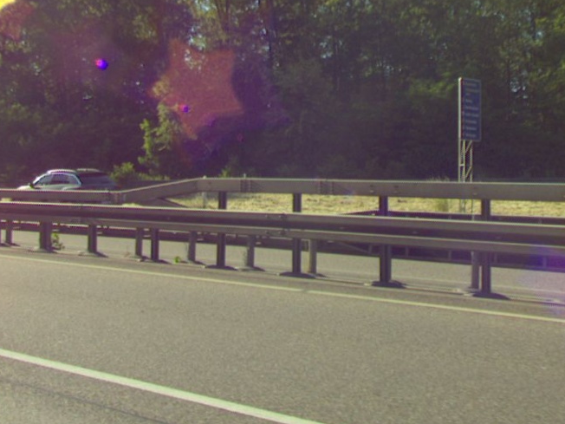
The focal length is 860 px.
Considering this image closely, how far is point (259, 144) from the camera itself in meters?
56.0

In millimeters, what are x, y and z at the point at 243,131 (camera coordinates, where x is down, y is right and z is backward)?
(-5126, -2562, -56034)

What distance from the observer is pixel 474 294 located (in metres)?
12.5

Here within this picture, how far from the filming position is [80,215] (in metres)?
13.3

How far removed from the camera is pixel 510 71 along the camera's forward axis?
64574 mm

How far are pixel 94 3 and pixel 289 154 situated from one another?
68.8 feet

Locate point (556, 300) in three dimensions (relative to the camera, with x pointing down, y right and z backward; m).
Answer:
(1.15, 3.74, -11.99)

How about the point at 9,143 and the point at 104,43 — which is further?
the point at 104,43

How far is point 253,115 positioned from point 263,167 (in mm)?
3864

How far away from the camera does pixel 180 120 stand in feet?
183

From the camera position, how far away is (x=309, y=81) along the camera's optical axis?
54.3 m

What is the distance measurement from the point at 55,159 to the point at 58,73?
1018 centimetres

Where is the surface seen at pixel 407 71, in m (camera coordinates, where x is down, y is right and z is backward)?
(-11.43, 10.50, -71.88)

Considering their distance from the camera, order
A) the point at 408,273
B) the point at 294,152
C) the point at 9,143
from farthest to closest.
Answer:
the point at 9,143 > the point at 294,152 > the point at 408,273

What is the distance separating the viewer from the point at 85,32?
66.1 meters

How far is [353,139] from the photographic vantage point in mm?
57957

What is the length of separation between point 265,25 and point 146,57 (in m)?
10.6

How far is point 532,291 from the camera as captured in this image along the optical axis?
12.8 m

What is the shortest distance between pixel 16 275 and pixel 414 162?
4330 cm

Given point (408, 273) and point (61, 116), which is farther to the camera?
point (61, 116)

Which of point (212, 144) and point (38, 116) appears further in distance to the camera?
point (38, 116)

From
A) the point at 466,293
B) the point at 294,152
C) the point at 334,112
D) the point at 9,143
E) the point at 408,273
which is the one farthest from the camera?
the point at 9,143

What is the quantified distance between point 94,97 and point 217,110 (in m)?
25.6
